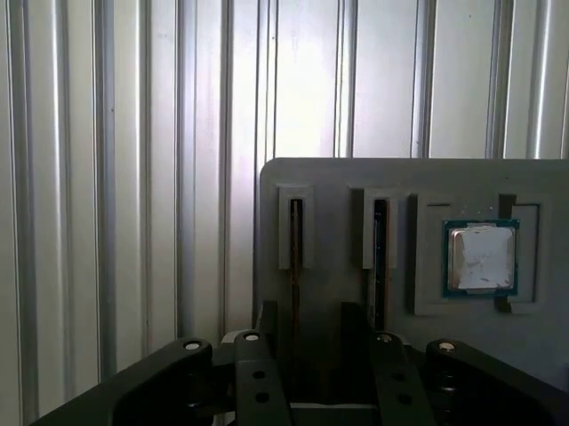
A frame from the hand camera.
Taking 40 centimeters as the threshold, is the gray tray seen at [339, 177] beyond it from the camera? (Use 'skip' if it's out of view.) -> No.
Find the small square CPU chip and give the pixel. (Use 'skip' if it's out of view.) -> [482, 258]
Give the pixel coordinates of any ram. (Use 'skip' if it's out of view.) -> [294, 258]
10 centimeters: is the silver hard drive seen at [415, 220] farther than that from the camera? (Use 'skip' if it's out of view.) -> skip
